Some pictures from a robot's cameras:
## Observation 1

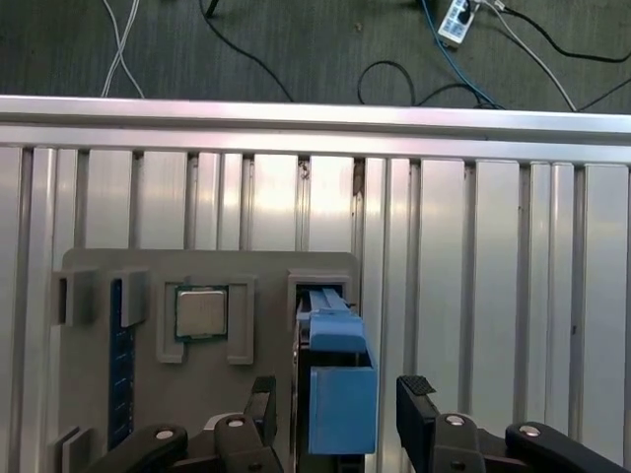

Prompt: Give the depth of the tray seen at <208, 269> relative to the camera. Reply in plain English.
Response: The image puts the tray seen at <208, 269> at a depth of 10.6 in.

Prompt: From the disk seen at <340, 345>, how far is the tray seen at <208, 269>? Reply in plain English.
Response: Straight-line distance, the disk seen at <340, 345> to the tray seen at <208, 269>: 6.7 in.

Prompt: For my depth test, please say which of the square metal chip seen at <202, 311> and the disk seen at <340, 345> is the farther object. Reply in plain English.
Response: Between the disk seen at <340, 345> and the square metal chip seen at <202, 311>, the one that lies farther from the camera is the square metal chip.

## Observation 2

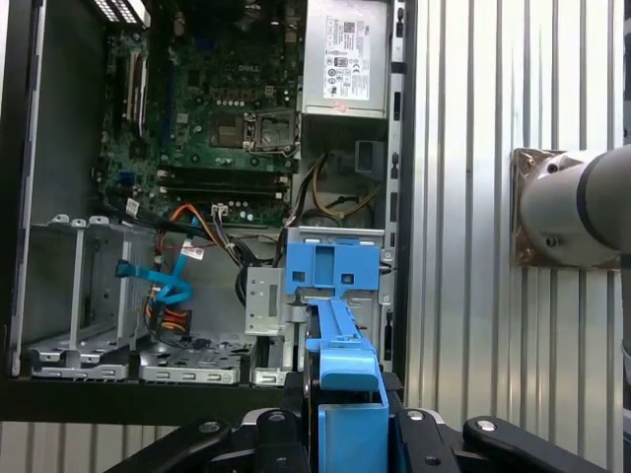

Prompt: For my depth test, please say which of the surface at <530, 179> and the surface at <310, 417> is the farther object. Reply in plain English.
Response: Of the surface at <530, 179> and the surface at <310, 417>, the one farther from the camera is the surface at <530, 179>.

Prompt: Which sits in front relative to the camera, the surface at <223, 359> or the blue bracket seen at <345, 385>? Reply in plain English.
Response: In this photo, of the surface at <223, 359> and the blue bracket seen at <345, 385>, the one closer to the camera is the blue bracket seen at <345, 385>.

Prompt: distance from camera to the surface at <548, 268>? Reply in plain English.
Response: The distance from the camera to the surface at <548, 268> is 20.7 in.

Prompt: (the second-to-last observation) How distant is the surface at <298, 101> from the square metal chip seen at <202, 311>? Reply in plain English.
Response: The surface at <298, 101> lies at a distance from the square metal chip seen at <202, 311> of about 38.8 in.

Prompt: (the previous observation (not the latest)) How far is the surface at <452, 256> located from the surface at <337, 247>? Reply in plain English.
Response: Between the surface at <452, 256> and the surface at <337, 247>, the distance is 3.2 in.

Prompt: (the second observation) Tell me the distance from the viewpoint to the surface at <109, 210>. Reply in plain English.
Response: The camera is separated from the surface at <109, 210> by 17.3 in.

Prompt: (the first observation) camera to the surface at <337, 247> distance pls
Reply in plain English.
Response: As far as I can tell, the surface at <337, 247> is 11.0 in from the camera.

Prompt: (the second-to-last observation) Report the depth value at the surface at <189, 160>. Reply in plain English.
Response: Seen from the camera, the surface at <189, 160> lies at a depth of 11.3 in.

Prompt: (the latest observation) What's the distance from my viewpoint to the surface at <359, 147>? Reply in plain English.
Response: Along the camera's viewing axis, the surface at <359, 147> is 14.2 in out.

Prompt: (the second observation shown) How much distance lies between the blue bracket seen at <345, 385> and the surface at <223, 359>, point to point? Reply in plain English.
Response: Going straight from the blue bracket seen at <345, 385> to the surface at <223, 359> covers 12.5 in.

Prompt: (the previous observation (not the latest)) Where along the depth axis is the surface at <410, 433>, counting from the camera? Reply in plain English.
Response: Looking through the camera, the surface at <410, 433> is about 5.0 in away.

